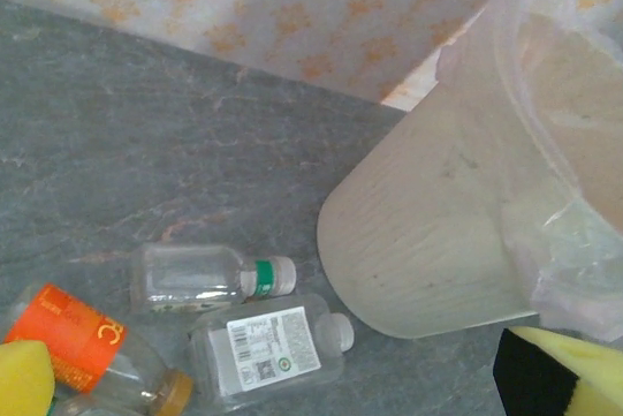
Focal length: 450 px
What's the distance between the gripper's fingertips and the white cap at pixel column 342, row 322? Use a full sentence.
Answer: The white cap at pixel column 342, row 322 is located 39.9 cm from the end effector's fingertips.
